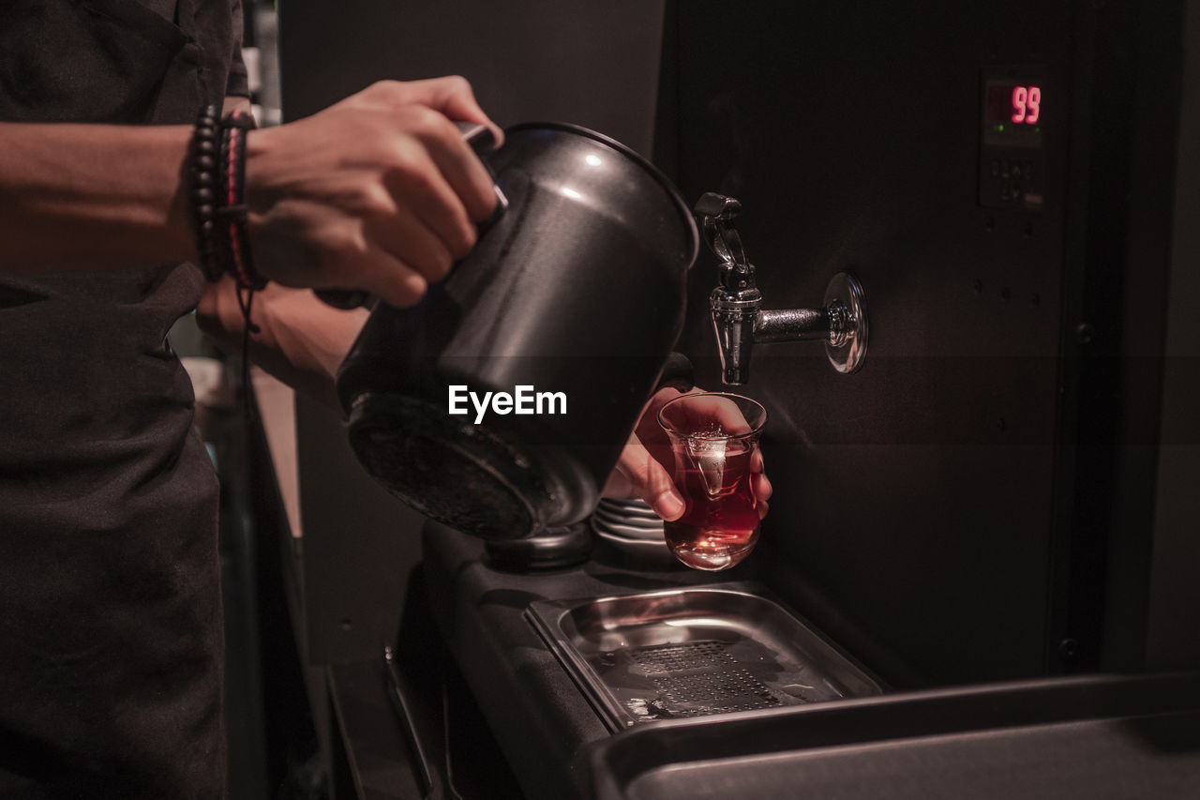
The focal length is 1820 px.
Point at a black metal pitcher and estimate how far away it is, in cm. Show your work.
Position in the image: (528, 340)
Edges: (424, 513), (639, 157)
Size in the image = sqrt((639 - 424)**2 + (513 - 157)**2) = 416 px
Actual size ~ 16.5 cm
Depth = focal length * actual size / size in the image = 1820 * 16.5 / 416 = 72.2 cm
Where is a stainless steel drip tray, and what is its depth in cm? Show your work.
Position in the image: (694, 653)
Edges: (538, 631), (881, 686)
Size in the image = sqrt((881 - 538)**2 + (686 - 631)**2) = 347 px
Actual size ~ 20.8 cm
Depth = focal length * actual size / size in the image = 1820 * 20.8 / 347 = 109.1 cm
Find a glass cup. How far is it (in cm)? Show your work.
Position in the image: (714, 475)
Edges: (714, 392), (714, 569)
Size in the image = 569 - 392 = 177 px
Actual size ~ 9.5 cm
Depth = focal length * actual size / size in the image = 1820 * 9.5 / 177 = 97.7 cm
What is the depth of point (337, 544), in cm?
133.0
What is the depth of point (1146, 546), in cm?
82.7
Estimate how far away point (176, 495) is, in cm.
102.2
